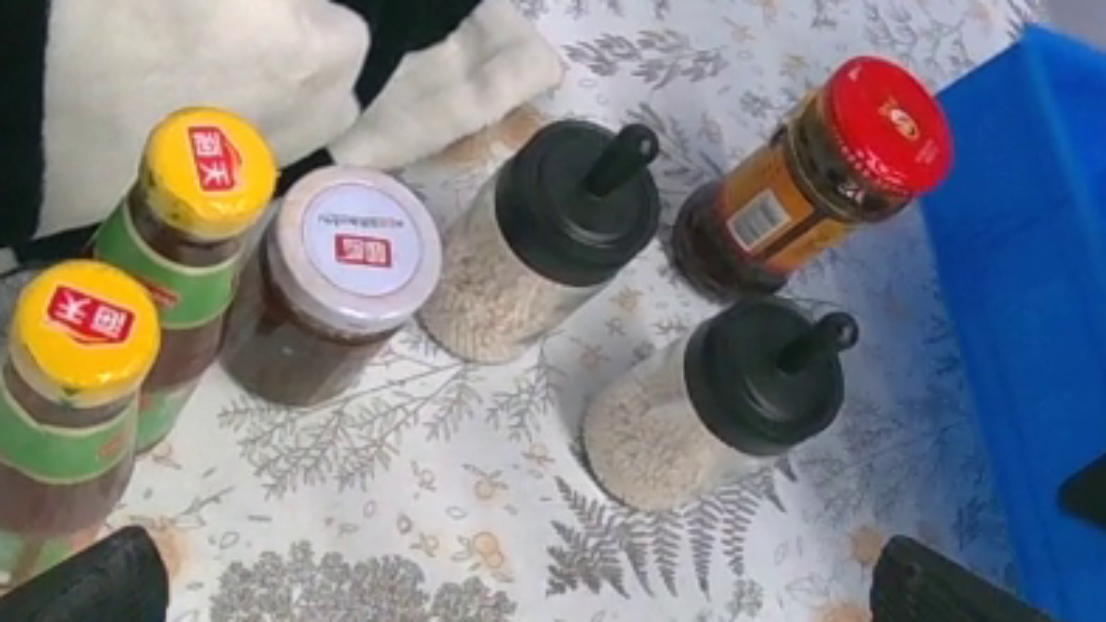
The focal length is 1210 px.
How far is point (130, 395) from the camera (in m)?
0.289
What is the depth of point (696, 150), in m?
0.650
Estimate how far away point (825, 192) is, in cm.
52.7
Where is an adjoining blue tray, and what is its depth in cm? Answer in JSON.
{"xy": [1098, 235], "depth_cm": 55.1}
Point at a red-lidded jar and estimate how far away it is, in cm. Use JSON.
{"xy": [859, 150], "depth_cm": 50.4}
